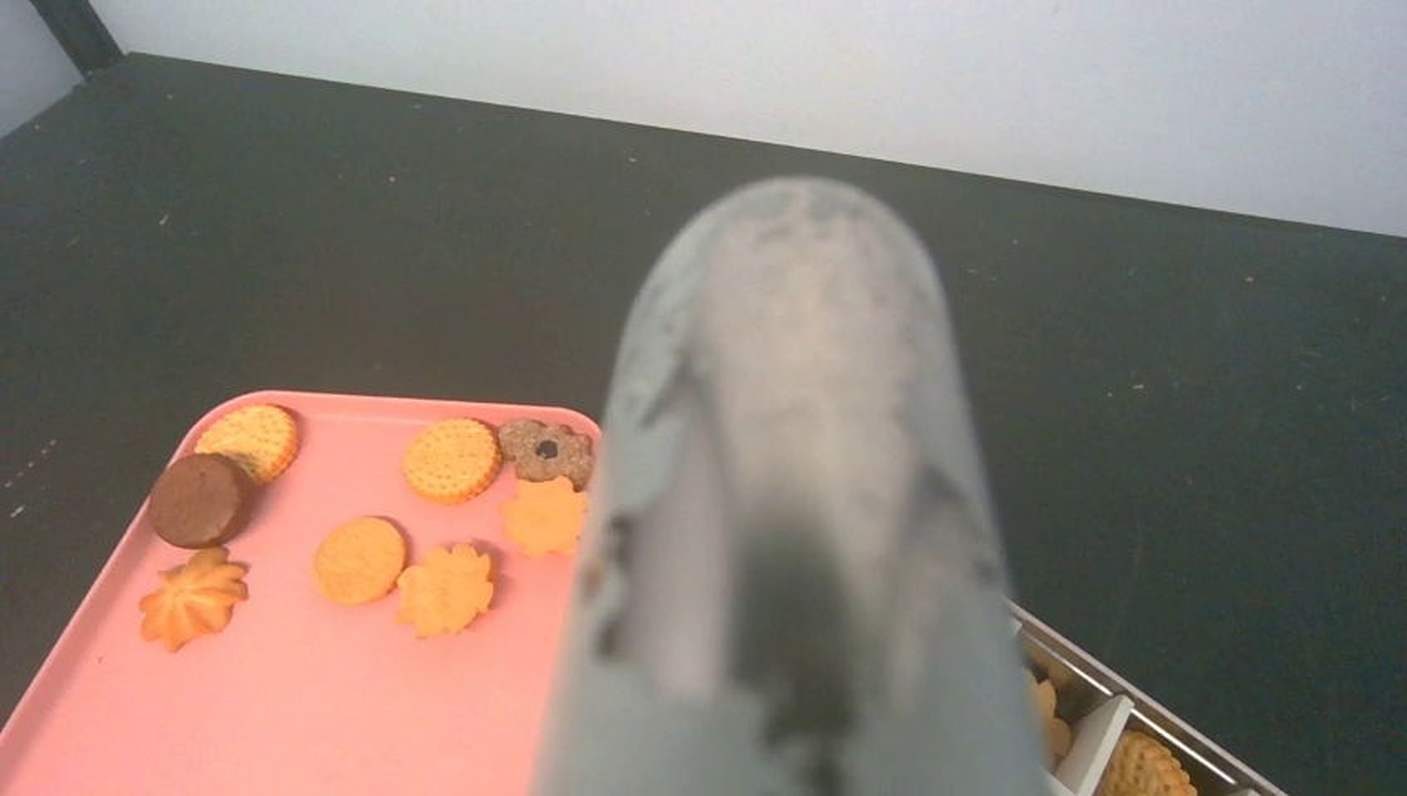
If the orange cookie located at (x=359, y=559) were dragged vertically to the bottom of the photo, would the bottom-right quarter contain it?
=> No
If the camera were level and pointing due north, would the orange cookie located at (x=359, y=559) be toward the east or west?
=> West
Say someone nudges the dark brown cookie located at (x=203, y=490) straight toward the middle of the picture. Would it slide right or left?
=> Right
